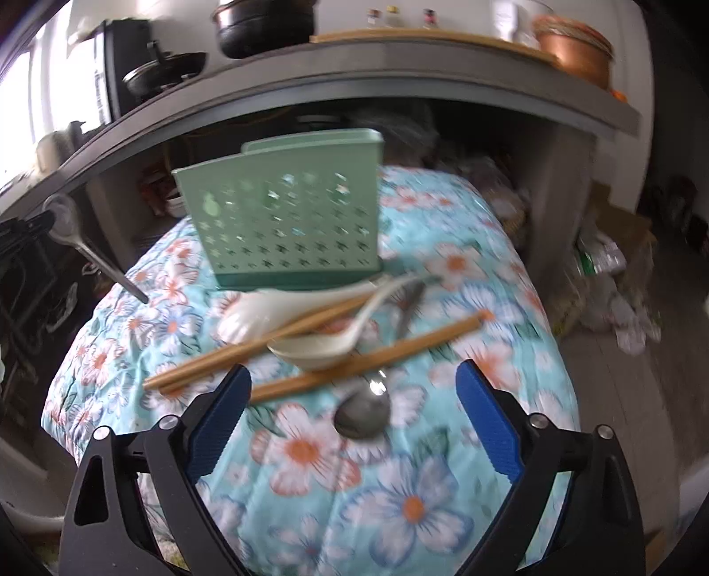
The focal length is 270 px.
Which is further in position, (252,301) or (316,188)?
(252,301)

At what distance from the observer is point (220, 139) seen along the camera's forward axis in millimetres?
1007

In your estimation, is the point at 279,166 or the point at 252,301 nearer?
the point at 279,166

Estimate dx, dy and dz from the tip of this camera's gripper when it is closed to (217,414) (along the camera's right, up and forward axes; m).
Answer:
(-0.047, -0.005, -0.050)

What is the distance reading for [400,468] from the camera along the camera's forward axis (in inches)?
5.66

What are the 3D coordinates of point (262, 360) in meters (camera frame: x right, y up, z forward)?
(-0.075, -0.057, 0.216)

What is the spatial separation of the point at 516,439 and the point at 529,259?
0.73 metres

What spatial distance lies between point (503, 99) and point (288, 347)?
0.57 meters

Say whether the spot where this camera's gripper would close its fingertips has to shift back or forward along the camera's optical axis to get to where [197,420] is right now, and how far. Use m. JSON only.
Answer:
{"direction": "back", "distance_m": 0.058}

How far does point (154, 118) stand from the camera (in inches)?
16.59

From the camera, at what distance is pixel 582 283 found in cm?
62.1

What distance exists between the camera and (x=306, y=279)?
0.28m

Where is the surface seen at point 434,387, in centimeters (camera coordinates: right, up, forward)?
(6.2, -7.0, 18.8)

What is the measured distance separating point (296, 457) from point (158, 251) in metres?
0.41

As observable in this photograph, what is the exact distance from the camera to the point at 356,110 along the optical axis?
1.916ft

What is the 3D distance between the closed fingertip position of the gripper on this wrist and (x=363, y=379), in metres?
0.08

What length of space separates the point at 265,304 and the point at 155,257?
26.3 cm

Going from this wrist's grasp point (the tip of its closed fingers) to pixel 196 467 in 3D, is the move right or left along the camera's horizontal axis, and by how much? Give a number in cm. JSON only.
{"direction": "left", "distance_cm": 4.7}

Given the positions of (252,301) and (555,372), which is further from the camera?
(252,301)

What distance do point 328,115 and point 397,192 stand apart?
0.60 metres

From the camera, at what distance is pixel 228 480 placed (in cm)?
13.6

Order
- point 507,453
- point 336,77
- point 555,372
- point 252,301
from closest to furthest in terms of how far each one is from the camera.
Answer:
point 507,453 → point 555,372 → point 252,301 → point 336,77

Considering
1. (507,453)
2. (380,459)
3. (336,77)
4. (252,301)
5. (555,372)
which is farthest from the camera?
(336,77)

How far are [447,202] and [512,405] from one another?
0.37 m

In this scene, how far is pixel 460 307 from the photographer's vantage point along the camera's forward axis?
0.793 feet

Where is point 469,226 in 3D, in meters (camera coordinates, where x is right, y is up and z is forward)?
(0.160, 0.090, 0.337)

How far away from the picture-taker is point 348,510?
0.404ft
